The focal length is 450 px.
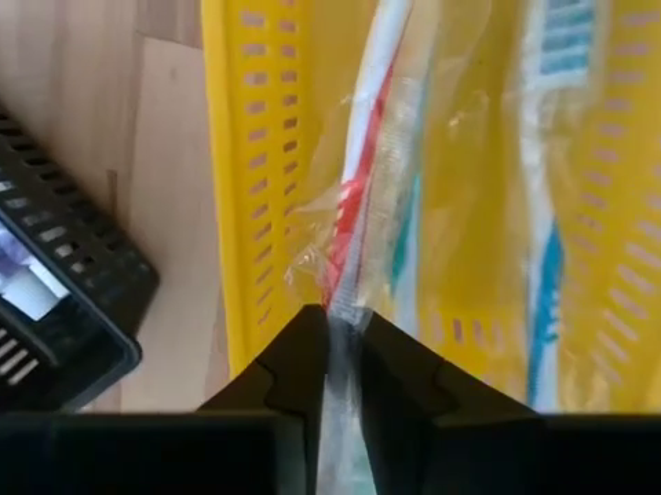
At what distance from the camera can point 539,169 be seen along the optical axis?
5.56 inches

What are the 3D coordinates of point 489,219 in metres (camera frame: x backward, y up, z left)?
(-0.151, 0.009, -0.052)

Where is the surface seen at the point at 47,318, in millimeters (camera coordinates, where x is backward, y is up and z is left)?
(-192, -32, 129)

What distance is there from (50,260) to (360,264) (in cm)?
9.3

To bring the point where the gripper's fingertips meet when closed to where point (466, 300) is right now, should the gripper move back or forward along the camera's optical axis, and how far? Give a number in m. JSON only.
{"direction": "forward", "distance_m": 0.052}

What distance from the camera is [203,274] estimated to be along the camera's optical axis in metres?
0.18

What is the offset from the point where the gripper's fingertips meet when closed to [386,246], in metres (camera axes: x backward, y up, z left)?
(-0.006, 0.020, -0.012)

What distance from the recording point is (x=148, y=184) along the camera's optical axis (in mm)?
170

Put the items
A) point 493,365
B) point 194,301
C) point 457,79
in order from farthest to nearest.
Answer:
point 194,301 > point 493,365 > point 457,79

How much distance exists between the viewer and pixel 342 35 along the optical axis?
0.14 meters

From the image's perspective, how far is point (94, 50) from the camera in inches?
6.03

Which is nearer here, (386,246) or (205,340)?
(386,246)

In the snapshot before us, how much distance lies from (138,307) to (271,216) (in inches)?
2.44

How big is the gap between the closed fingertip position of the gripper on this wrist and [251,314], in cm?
2.9

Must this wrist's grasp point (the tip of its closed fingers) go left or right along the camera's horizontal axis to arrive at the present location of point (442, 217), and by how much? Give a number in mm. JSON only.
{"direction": "right", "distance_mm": 35}

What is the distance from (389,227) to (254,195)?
0.121 feet

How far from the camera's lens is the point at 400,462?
0.07 meters

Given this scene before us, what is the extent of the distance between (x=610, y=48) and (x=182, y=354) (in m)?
0.19

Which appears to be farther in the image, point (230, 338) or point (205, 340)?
point (205, 340)

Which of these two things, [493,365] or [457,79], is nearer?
[457,79]

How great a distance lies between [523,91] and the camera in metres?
0.14

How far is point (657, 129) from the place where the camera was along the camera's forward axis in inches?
4.56

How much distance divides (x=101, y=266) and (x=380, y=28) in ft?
0.38

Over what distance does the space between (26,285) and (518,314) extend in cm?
18.9

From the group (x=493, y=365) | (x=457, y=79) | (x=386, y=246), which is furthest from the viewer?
(x=493, y=365)

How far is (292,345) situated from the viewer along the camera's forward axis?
0.267 ft

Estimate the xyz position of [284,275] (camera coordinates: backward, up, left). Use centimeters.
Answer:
(-14.3, -0.9, 1.5)
